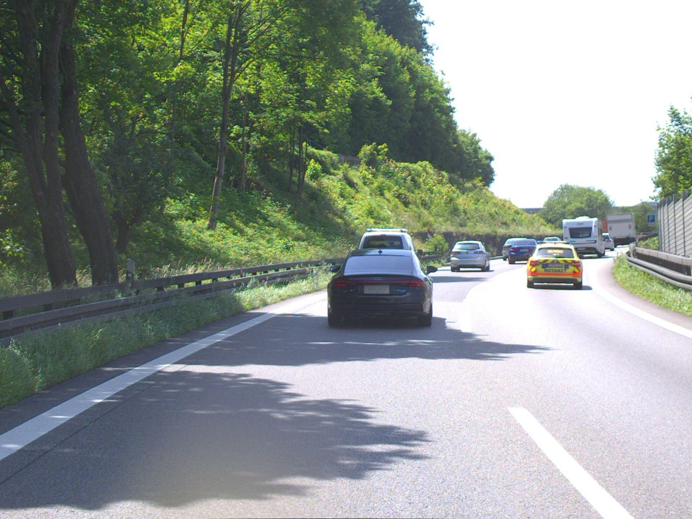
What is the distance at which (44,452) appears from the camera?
34.7ft

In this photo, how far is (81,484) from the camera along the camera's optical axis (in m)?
9.29

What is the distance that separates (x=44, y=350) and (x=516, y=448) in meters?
6.14

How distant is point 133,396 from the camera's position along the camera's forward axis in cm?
1462

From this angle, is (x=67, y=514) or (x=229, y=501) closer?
(x=67, y=514)

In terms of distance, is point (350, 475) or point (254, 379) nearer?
point (350, 475)

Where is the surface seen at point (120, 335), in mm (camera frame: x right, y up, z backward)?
(-2928, -986, -19256)

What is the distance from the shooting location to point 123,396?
14625 millimetres

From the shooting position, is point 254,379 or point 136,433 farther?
point 254,379

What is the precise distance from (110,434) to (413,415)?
9.57ft

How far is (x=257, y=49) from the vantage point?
65021 millimetres

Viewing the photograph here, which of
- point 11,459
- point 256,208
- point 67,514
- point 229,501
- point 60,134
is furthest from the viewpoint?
point 256,208

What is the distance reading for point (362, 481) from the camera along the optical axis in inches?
374

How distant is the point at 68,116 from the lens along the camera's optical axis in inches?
1073

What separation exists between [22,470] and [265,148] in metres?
64.7

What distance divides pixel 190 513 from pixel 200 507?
20 centimetres

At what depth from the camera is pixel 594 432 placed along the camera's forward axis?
12355 millimetres

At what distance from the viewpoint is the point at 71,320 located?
1884 cm

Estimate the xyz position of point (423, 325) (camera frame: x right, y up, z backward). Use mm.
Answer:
(1418, -1201, -27136)

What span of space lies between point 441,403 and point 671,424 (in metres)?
2.40

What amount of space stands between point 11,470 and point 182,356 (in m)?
9.98

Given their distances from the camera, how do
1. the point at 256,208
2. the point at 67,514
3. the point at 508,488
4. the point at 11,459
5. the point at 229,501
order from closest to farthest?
the point at 67,514 < the point at 229,501 < the point at 508,488 < the point at 11,459 < the point at 256,208

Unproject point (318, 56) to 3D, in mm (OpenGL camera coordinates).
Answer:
(-1191, 8958, -65667)
